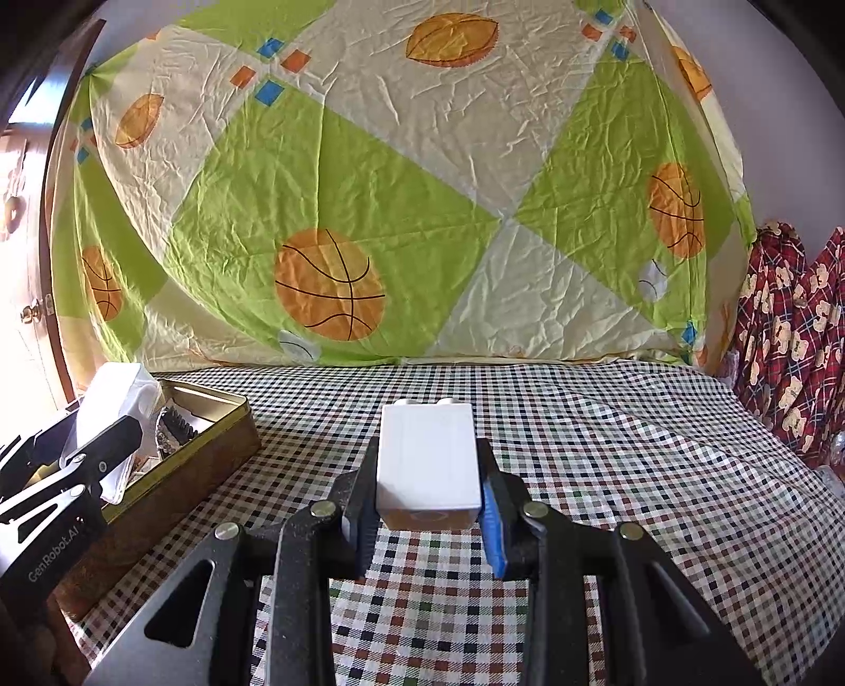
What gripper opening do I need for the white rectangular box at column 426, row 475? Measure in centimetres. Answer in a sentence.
The width of the white rectangular box at column 426, row 475 is 3.1 centimetres.
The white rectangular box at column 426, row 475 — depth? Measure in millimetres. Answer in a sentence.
In camera coordinates, the white rectangular box at column 426, row 475 has a depth of 94 millimetres.
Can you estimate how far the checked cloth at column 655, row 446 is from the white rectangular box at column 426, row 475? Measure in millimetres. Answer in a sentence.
distance from the white rectangular box at column 426, row 475 to the checked cloth at column 655, row 446 is roughly 292 millimetres
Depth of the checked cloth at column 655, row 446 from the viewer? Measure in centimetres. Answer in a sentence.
Looking through the camera, the checked cloth at column 655, row 446 is about 26.3 centimetres away.
